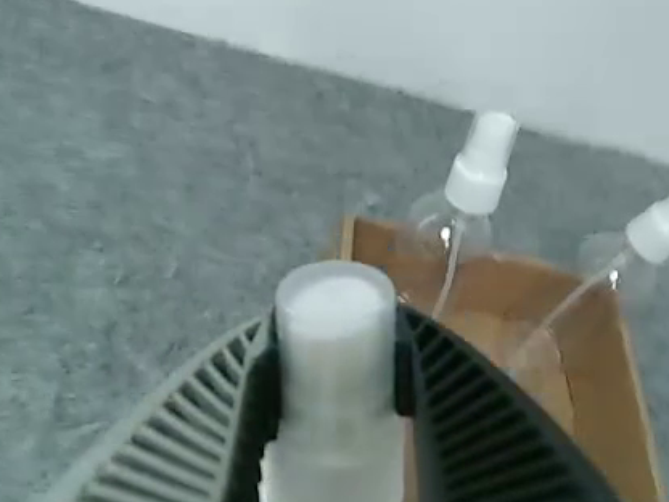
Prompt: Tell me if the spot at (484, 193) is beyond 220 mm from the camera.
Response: Yes

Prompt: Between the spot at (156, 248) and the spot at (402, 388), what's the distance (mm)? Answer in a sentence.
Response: I get 262 mm.

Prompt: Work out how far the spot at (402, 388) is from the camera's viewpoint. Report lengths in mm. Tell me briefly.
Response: Roughly 126 mm.

